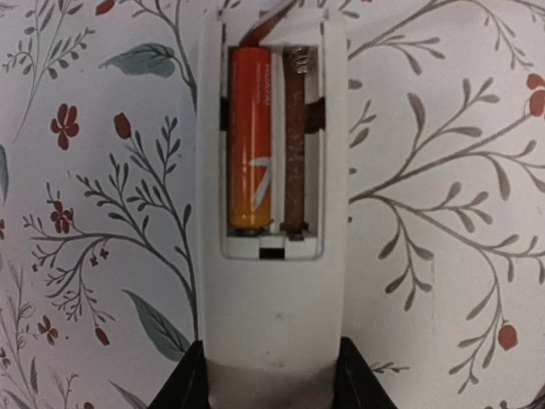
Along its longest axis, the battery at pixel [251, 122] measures 4.4 centimetres.
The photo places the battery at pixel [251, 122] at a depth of 7.7 centimetres.
